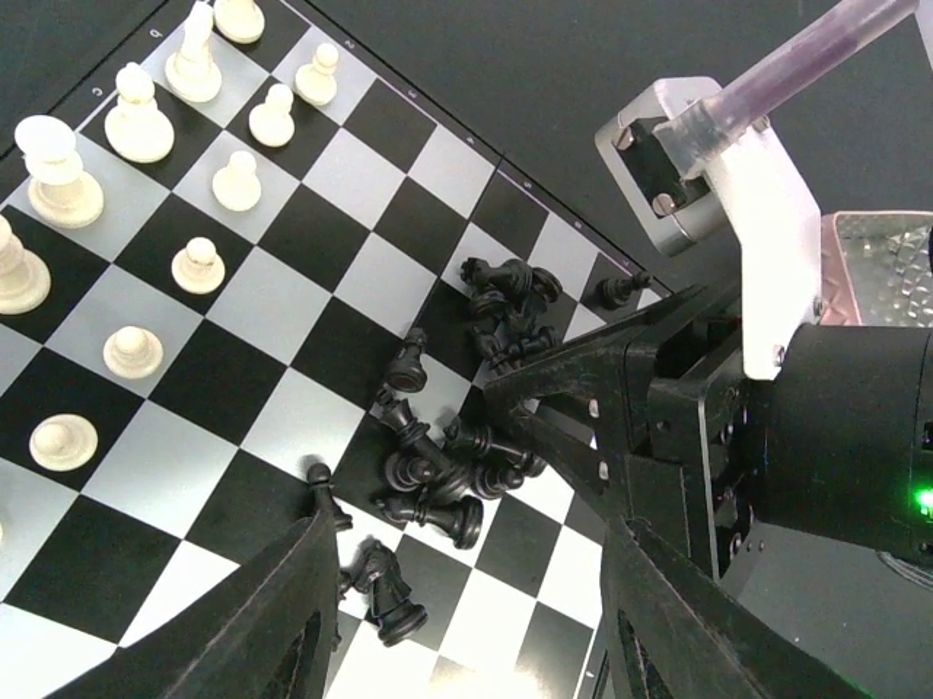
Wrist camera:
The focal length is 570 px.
What is the Euclidean distance from the gripper fingertips to the board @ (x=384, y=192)? Roughly is fine. Answer: 0.17 metres from the fingertips.
